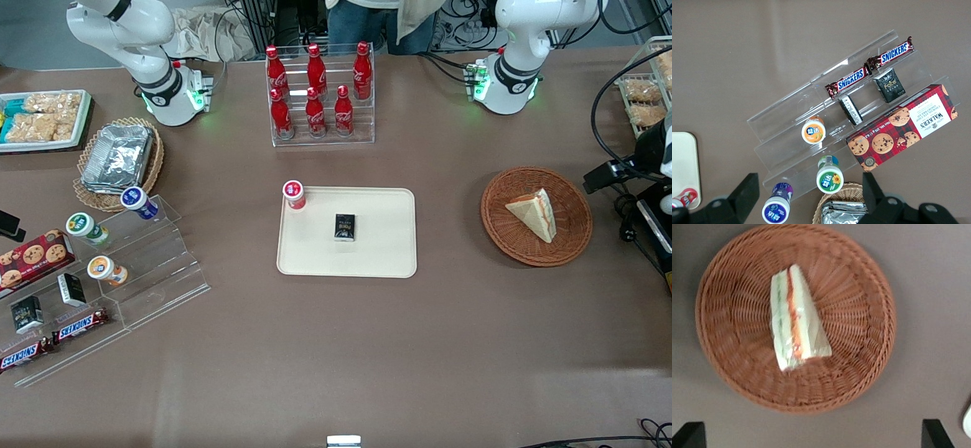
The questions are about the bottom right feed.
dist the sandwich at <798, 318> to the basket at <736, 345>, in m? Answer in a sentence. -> The sandwich at <798, 318> and the basket at <736, 345> sit about 0.151 meters from each other.
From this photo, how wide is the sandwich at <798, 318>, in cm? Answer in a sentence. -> The physical width of the sandwich at <798, 318> comes out to 7.0 centimeters.
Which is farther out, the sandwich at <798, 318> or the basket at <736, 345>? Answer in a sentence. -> Comparing how far the sandwich at <798, 318> and the basket at <736, 345> are from the camera, the farther is the basket.
